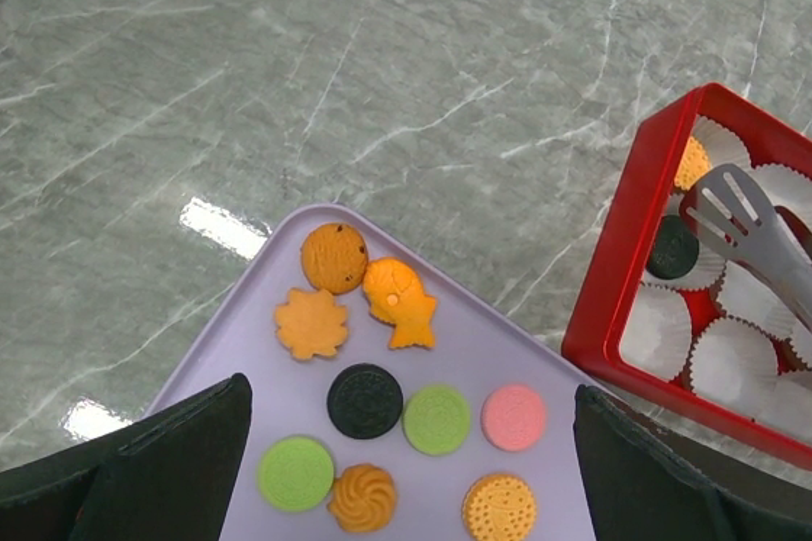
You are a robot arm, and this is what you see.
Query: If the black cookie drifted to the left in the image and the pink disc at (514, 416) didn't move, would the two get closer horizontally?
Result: yes
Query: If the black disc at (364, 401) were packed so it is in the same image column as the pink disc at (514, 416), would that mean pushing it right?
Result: yes
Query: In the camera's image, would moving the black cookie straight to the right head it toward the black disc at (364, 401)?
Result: no
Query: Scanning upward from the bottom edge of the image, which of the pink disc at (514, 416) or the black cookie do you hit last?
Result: the black cookie
